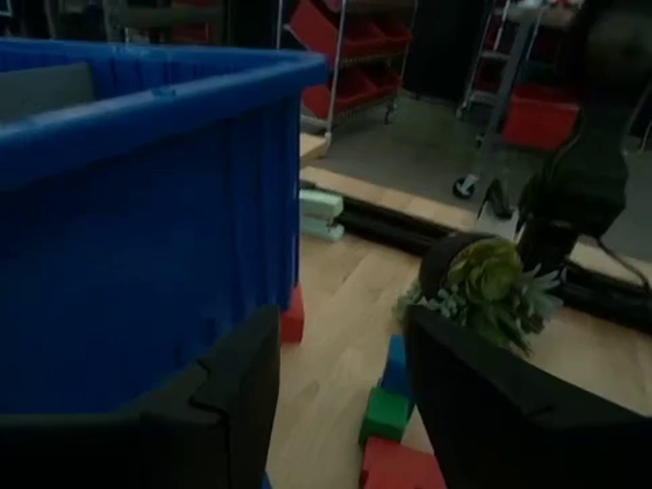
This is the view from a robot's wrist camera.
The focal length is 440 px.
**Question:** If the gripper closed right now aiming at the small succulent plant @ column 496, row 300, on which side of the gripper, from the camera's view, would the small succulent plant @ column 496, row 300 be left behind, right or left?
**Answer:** Right.

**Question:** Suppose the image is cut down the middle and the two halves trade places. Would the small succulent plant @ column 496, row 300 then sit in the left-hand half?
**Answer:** Yes.

